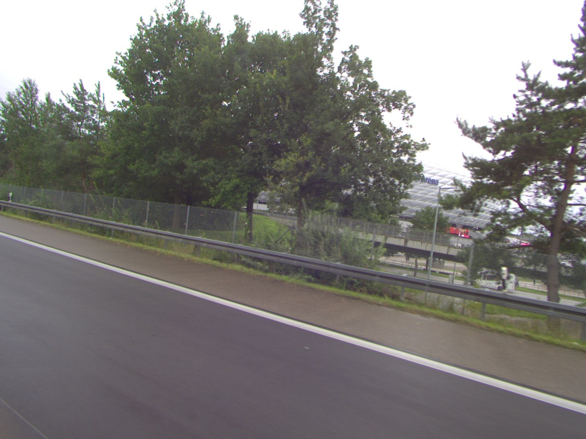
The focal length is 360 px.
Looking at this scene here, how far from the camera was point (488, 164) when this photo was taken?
1143cm

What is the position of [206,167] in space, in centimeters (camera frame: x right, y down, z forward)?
(-410, -241, 1756)

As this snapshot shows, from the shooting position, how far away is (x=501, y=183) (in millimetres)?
12307

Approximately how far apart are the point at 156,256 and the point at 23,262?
14.8 feet

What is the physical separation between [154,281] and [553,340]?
8.51 meters

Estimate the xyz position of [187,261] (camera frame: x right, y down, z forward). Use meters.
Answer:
(-3.58, 1.39, 12.49)

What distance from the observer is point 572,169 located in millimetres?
10995

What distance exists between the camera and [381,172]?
13.8 m

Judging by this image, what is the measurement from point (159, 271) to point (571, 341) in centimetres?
984

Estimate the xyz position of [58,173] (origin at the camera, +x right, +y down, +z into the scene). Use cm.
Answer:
(-1827, -347, 2944)

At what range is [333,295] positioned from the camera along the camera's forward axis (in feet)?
31.3

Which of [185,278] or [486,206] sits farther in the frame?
[486,206]

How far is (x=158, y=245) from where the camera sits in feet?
51.2

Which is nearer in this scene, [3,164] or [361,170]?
[361,170]

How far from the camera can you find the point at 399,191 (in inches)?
563

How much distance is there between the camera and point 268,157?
52.1 ft

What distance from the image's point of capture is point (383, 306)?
875 centimetres

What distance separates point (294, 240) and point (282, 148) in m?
5.59

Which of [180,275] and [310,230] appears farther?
[310,230]

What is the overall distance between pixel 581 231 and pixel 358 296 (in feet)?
24.4

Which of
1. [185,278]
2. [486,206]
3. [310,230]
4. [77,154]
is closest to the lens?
[185,278]

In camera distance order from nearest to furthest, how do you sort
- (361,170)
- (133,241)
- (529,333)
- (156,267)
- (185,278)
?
(529,333), (185,278), (156,267), (361,170), (133,241)

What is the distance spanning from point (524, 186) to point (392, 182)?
16.4 ft
